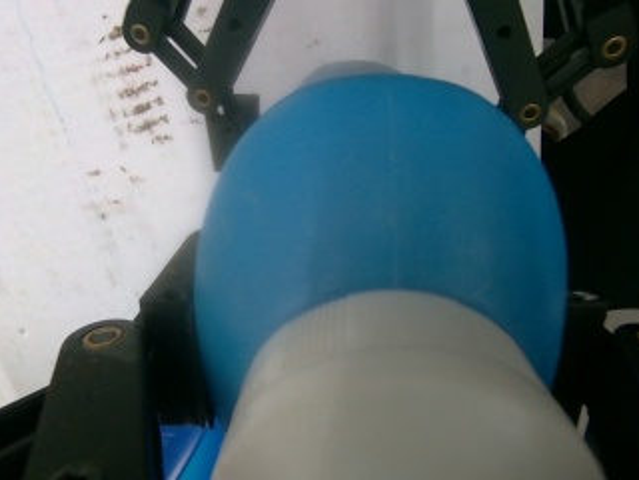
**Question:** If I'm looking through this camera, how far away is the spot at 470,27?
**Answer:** about 23.5 centimetres

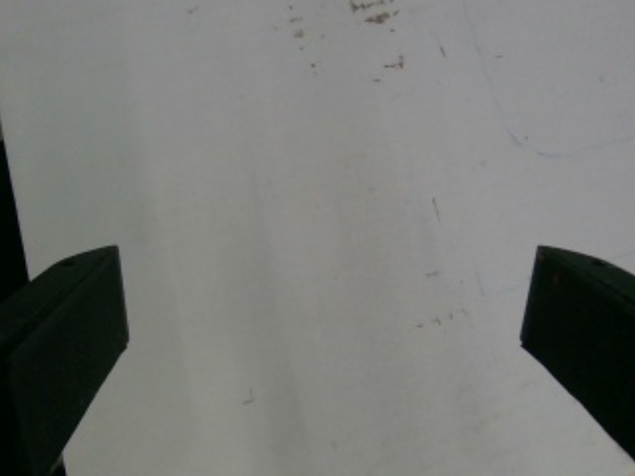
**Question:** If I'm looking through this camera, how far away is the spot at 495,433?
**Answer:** about 25.9 centimetres

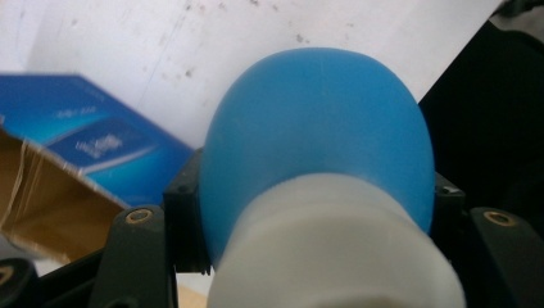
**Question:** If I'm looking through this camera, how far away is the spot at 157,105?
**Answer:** about 36.8 centimetres

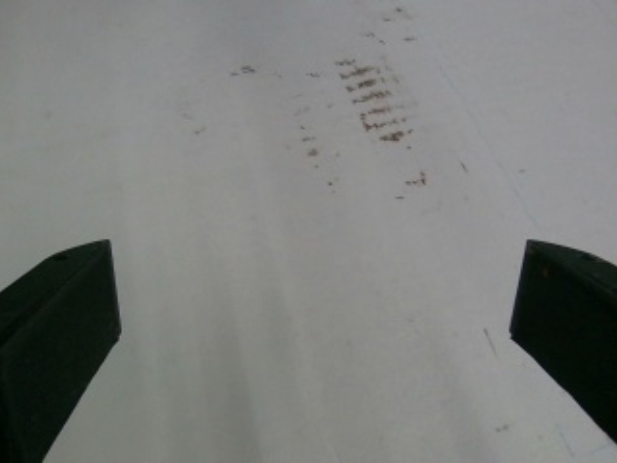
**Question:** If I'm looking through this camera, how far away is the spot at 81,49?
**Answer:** about 25.5 centimetres

